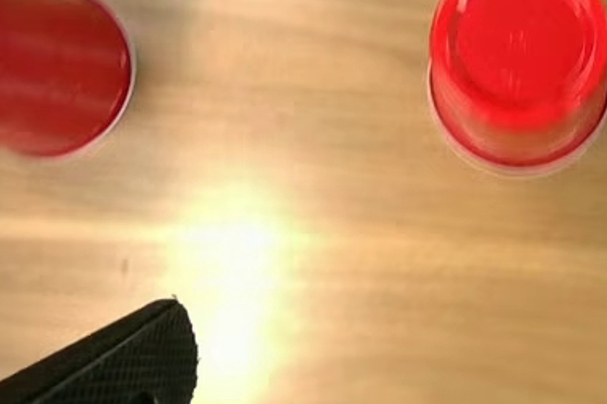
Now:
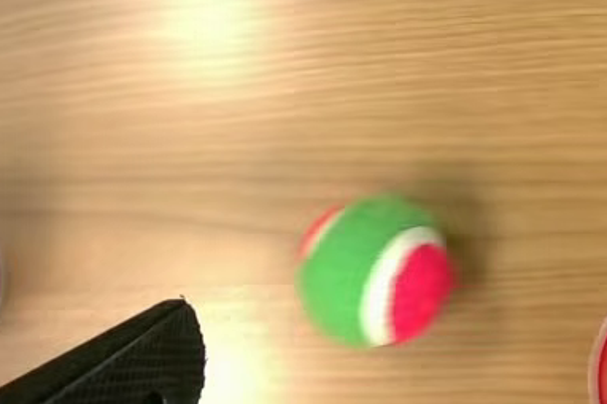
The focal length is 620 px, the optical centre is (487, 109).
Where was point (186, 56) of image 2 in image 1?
out of view
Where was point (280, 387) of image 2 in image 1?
[389, 191]
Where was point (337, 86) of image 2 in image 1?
out of view
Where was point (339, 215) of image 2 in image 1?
hidden
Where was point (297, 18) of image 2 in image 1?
out of view
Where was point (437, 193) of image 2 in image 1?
hidden
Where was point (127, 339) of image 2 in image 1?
on the gripper
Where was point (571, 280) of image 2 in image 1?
out of view
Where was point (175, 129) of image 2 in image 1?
out of view
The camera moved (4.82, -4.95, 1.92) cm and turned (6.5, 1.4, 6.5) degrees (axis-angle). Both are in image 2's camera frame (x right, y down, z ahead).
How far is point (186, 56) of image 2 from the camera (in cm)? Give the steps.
Same point in image 1: out of view, so can't triangulate
Estimated depth ≈ 33.0 cm
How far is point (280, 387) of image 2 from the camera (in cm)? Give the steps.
Same point in image 1: (389, 191)
Lens distortion: small
Without the rotation = (389, 191) rotated by (-6.5, -1.4, -6.5) degrees = (385, 276)
Disparity in y = 276 − 387 = -111 px
Pixels from centre = 276 − 109 = 167 px
Depth = (focal length × move down − pixels from centre × move ahead) ÷ disparity = (620 × (-4.95) − 167 × 1.92) ÷ (-111) = (-3069 − 320.64) ÷ (-111) = -3389.64 ÷ (-111) = 30.5 cm
